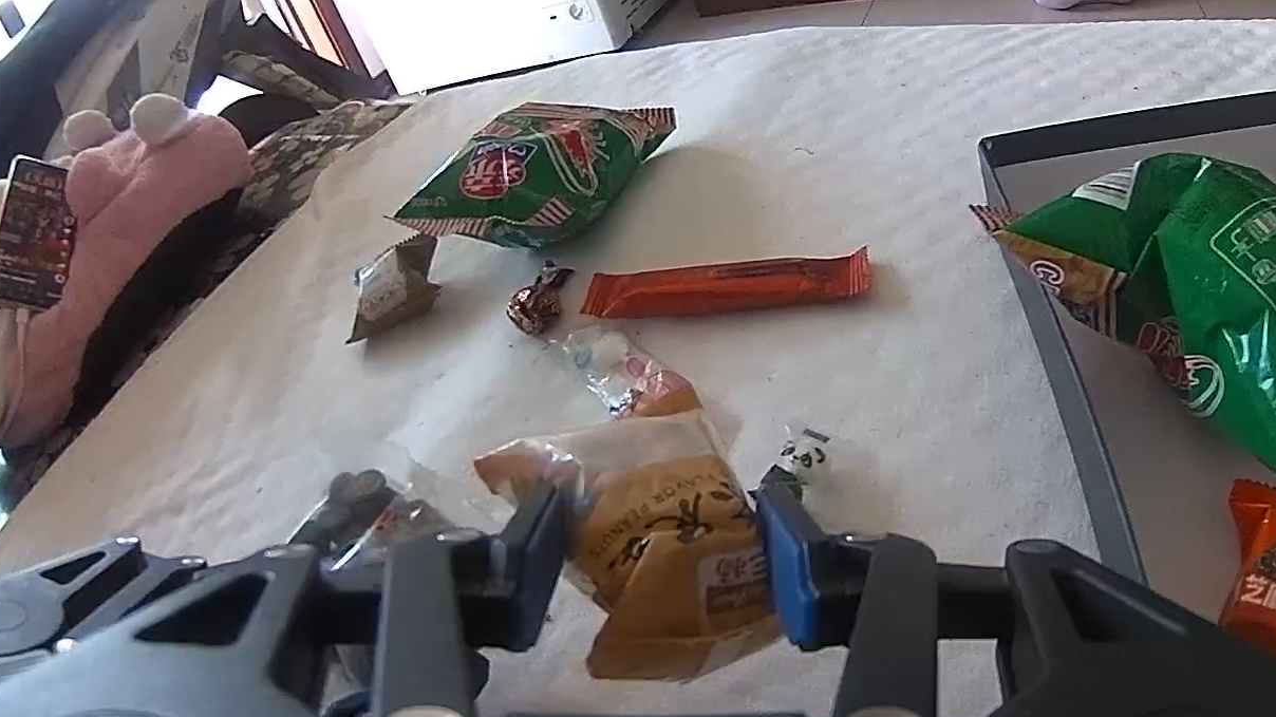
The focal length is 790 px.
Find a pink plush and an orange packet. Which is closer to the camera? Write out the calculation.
Pink plush: pixel (176, 158), depth ≈ 59.2 cm
Orange packet: pixel (769, 283), depth ≈ 32.0 cm
Comparison: 32.0 < 59.2
Answer: orange packet
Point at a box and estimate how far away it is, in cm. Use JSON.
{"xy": [1157, 473], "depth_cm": 20.0}
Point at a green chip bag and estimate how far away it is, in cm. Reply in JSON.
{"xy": [1185, 259], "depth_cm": 16.7}
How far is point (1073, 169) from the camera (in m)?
0.29
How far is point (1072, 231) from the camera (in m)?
0.19
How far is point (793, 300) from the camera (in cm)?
31.7
